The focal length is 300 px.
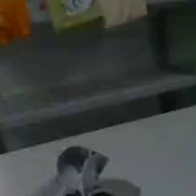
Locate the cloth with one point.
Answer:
(82, 169)

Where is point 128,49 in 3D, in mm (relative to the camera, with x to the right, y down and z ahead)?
(153, -250, 1614)

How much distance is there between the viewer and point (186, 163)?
46.3 centimetres

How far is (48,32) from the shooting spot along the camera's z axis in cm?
144.2

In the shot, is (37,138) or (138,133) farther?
(37,138)

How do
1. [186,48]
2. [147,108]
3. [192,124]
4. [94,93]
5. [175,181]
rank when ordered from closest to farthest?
1. [175,181]
2. [192,124]
3. [94,93]
4. [186,48]
5. [147,108]

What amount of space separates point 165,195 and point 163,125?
253 millimetres

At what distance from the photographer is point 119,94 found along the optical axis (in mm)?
1219

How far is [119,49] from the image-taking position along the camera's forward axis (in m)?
1.595

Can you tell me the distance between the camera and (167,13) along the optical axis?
1508mm

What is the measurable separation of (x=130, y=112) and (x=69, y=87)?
39.9 centimetres

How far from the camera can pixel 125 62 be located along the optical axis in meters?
1.620

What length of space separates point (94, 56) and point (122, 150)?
1067mm

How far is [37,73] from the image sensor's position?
4.791 feet

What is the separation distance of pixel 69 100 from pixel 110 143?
0.670 metres

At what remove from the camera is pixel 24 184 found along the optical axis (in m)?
0.455

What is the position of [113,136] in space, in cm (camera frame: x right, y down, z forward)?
(3.0, 7.8, 60.2)

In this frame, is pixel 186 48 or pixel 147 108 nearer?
pixel 186 48
